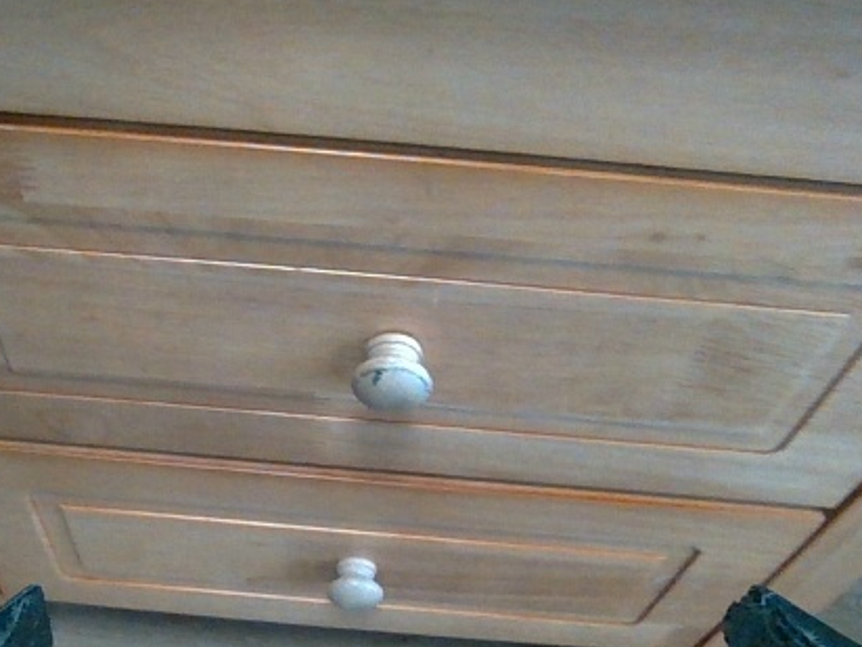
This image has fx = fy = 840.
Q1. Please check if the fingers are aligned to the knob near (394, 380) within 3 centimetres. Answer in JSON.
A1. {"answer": false}

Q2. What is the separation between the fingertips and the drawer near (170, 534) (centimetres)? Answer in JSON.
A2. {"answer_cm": 29.0}

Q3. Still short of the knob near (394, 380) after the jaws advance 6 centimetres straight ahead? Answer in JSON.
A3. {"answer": true}

